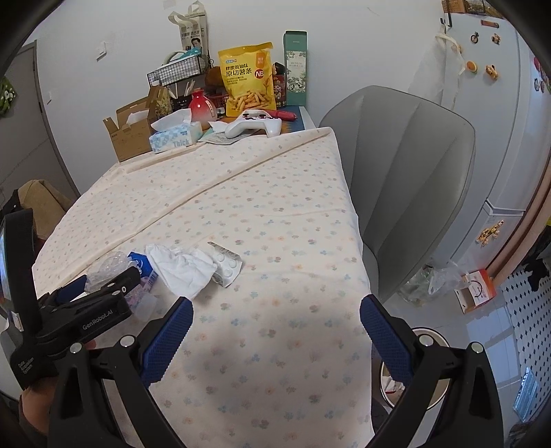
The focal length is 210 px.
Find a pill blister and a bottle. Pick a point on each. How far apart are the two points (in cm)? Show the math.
Pill blister: pixel (228, 262), depth ≈ 23.8 cm
Bottle: pixel (203, 111), depth ≈ 56.3 cm
Offset across the image ≈ 46.4 cm
Depth offset = 56.3 - 23.8 = 32.5 cm
Total distance = √(offset across the image² + depth offset²) = √(46.4² + 32.5²) = 56.6 cm
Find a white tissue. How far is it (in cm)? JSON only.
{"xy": [186, 273], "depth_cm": 19.4}
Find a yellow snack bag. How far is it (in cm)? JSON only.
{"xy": [245, 67], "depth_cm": 56.7}
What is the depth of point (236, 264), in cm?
23.6
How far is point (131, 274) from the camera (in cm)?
16.6
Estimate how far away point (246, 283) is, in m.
0.223
